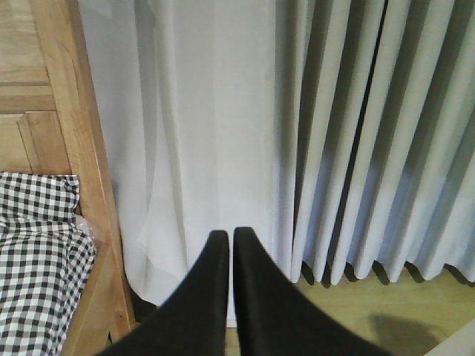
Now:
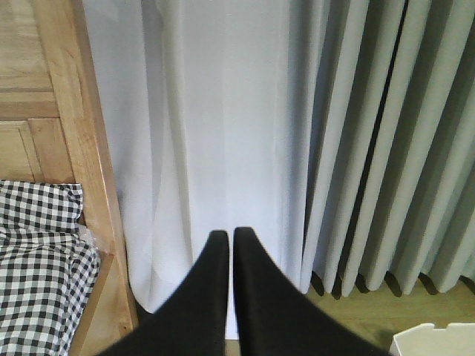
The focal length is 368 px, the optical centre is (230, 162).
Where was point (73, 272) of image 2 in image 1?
[70, 258]
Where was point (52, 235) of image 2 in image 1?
[50, 224]
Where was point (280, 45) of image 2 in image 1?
[268, 40]
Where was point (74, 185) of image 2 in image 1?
[71, 176]
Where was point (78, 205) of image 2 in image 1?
[74, 196]
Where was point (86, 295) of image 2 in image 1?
[83, 281]
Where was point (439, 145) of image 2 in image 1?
[422, 137]
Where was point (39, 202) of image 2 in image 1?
[37, 192]
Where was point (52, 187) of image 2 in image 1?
[49, 178]
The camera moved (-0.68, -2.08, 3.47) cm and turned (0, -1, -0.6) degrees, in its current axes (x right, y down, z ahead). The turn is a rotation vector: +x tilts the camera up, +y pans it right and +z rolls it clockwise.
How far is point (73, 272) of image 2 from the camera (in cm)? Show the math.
Match in image 1: (70, 258)
Lens distortion: small
Corrected for the turn = (70, 258) rotated by (0, 1, 0.6) degrees = (77, 256)
Shift in y = 256 - 272 = -16 px
Pixels from centre = 256 - 162 = 94 px
Depth = (focal length * move down - pixels from centre * move ahead) / shift = (368 * (-2.08) - 94 * 3.47) / (-16) = (-765.44 - 326.18) / (-16) = -1091.62 / (-16) = 68.2 cm
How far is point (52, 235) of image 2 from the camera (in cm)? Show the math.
Match in image 1: (50, 224)
Lens distortion: small
Corrected for the turn = (50, 224) rotated by (0, 1, 0.6) degrees = (57, 222)
Shift in y = 222 - 235 = -13 px
Pixels from centre = 222 - 162 = 60 px
Depth = (focal length * move down - pixels from centre * move ahead) / shift = (368 * (-2.08) - 60 * 3.47) / (-13) = (-765.44 - 208.2) / (-13) = -973.64 / (-13) = 74.9 cm
